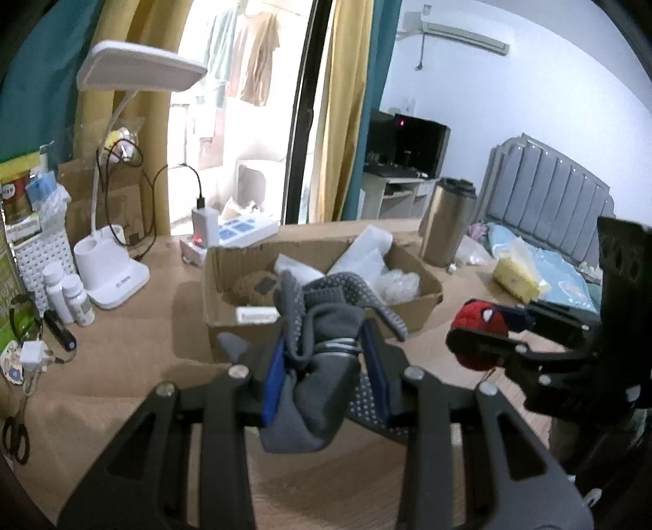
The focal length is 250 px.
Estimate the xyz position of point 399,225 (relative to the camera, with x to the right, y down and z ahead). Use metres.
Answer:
(0.193, -0.099, 0.620)

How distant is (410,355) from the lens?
10.48 inches

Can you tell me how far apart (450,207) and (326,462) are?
1.369ft

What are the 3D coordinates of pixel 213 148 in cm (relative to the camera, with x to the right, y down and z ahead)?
(-107.0, -112.0, 207.2)

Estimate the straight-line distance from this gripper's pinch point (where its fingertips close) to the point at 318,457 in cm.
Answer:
12.5

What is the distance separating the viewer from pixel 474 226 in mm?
1691

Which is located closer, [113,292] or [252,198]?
[113,292]

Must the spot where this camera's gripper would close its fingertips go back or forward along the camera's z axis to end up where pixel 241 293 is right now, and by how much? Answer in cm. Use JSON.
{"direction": "forward", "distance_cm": 14.7}

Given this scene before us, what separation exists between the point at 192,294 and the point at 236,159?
2421 mm

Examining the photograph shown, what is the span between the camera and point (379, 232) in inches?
13.47

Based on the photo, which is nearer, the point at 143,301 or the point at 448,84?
the point at 143,301

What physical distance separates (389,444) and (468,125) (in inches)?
89.05

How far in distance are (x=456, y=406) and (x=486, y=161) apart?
89.36 inches

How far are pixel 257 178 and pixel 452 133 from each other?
73.02 inches

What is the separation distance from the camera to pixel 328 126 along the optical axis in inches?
34.94

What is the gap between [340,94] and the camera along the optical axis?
83.3 cm

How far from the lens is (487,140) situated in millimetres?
1579

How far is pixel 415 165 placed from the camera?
1704 mm

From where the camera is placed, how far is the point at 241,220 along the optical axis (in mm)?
458

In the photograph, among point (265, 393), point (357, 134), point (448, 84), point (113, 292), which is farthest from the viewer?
point (448, 84)

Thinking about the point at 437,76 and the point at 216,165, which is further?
the point at 216,165

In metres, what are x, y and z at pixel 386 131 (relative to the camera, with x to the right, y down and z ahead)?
(0.455, -0.961, 1.592)

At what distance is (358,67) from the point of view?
82.3 centimetres

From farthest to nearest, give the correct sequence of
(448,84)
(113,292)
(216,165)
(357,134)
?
(216,165) → (448,84) → (357,134) → (113,292)

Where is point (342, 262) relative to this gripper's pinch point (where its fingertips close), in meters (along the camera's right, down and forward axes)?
(0.025, -0.037, 0.201)

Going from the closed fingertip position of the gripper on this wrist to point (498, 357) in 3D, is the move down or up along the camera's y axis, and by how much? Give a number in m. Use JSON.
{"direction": "down", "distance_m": 0.019}

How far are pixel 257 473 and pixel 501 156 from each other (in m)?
2.317
